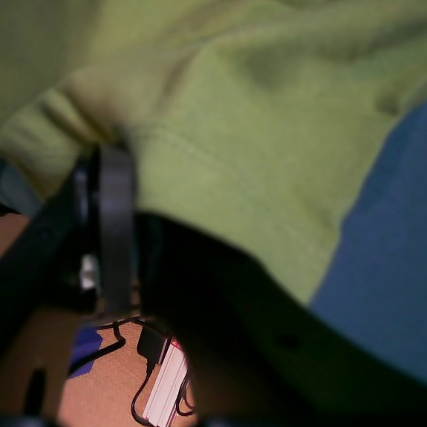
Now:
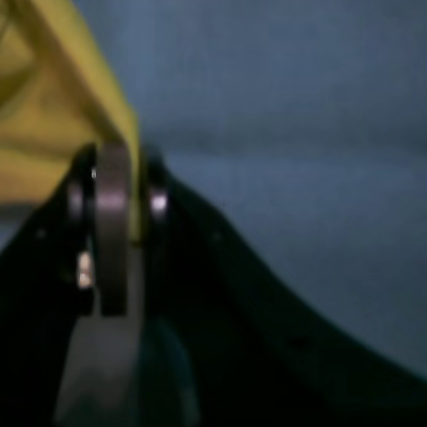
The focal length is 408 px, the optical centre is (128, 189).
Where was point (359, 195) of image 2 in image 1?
out of view
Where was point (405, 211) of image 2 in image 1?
out of view
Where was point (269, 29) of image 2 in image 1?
out of view
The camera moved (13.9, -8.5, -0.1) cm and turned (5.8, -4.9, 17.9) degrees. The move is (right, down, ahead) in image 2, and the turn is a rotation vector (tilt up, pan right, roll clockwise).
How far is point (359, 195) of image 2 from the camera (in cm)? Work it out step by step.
In image 1: out of view, so can't triangulate
Estimated depth: about 10.5 cm
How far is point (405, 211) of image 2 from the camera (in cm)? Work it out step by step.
In image 1: out of view, so can't triangulate
Estimated depth: about 9.9 cm
